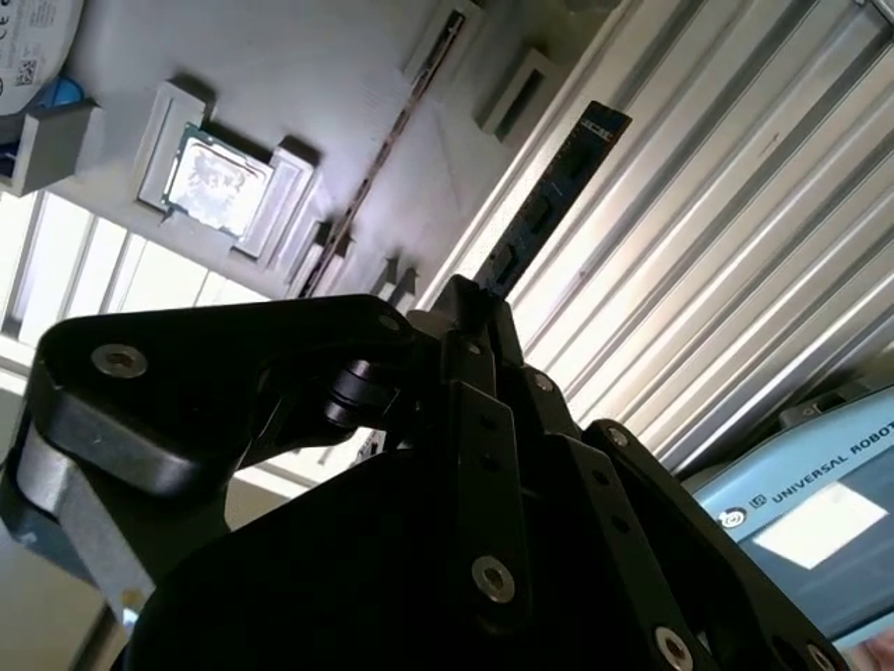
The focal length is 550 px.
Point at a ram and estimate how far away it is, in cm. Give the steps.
Pixel: (559, 182)
Endpoints: (486, 288), (612, 109)
Size in the image = √((612 − 486)² + (288 − 109)²) = 219 px
True size ≈ 5.5 cm
Distance from the camera = focal length × true size / size in the image = 550 × 5.5 / 219 = 13.8 cm
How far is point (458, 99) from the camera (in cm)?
22.9
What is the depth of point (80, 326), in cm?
7.3
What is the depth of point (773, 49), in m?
0.229
